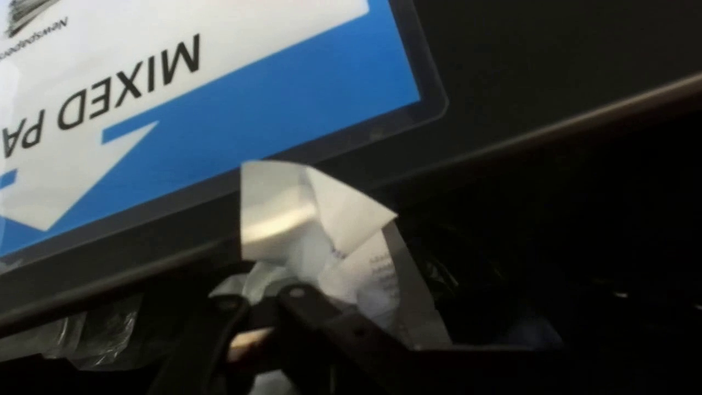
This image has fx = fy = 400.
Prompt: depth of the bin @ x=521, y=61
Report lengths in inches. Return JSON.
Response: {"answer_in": 4.3}

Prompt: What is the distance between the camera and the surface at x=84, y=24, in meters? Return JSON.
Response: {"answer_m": 0.188}

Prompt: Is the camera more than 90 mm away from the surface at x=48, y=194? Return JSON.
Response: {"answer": true}

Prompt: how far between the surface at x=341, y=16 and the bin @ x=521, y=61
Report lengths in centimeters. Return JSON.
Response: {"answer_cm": 6.0}

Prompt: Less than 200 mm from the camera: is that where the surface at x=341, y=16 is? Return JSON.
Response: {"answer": true}

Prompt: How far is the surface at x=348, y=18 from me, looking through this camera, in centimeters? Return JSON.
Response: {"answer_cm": 13.3}

